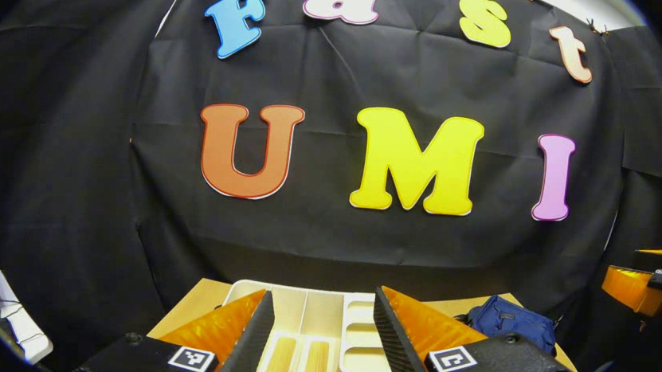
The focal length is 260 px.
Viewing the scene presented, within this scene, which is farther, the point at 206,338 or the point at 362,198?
the point at 362,198

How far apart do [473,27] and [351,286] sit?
113.1 centimetres

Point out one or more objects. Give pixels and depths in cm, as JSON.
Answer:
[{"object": "white bookshelf", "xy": [321, 330], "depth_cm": 52.9}]

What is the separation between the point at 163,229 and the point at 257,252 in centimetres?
46.5

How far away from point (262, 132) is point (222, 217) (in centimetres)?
37.0

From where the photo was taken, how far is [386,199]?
2.431 feet

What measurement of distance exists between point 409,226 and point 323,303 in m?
0.375

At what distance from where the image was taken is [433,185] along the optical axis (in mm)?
719

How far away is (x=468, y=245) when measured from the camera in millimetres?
720

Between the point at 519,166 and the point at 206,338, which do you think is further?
the point at 519,166

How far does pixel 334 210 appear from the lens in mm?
775

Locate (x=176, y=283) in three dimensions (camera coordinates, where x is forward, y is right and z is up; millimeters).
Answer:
(938, -723, -515)

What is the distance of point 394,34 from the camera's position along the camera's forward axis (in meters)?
0.682

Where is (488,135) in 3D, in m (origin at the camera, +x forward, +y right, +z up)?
(0.672, 0.497, 0.180)

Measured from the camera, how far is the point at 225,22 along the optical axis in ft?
2.510

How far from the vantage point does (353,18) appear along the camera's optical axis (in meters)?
0.702

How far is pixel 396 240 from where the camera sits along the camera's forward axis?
0.748 metres
